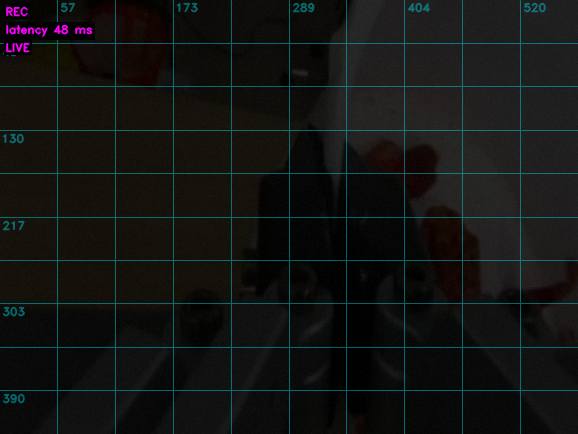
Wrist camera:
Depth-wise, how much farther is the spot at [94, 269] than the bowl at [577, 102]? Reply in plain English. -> Looks like 25.4 cm.
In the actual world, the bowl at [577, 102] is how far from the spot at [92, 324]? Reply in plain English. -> That's roughly 40.8 cm.
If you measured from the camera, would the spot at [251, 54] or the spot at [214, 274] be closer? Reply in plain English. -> Pretty sure it's the spot at [214, 274].
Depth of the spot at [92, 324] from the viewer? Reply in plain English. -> Close to 45.1 cm.
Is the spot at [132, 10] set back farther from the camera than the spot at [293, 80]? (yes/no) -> no
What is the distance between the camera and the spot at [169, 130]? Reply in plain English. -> 62.2 cm.
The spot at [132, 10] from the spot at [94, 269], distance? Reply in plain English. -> It comes to 114.0 cm.
